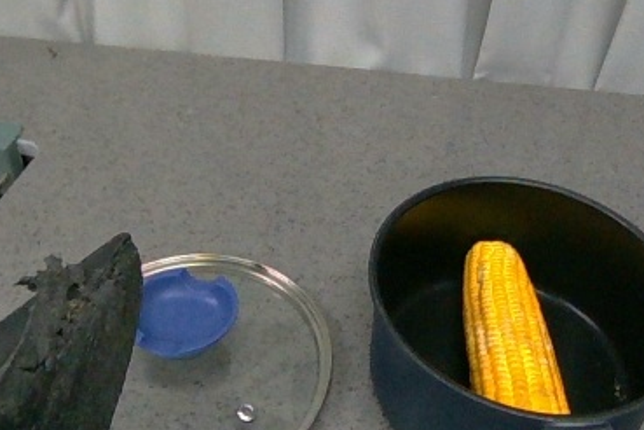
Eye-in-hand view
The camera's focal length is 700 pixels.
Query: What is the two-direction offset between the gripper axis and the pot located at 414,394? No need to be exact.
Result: 2 centimeters right, 21 centimeters down.
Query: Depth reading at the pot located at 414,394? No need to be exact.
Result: Roughly 34 centimeters.
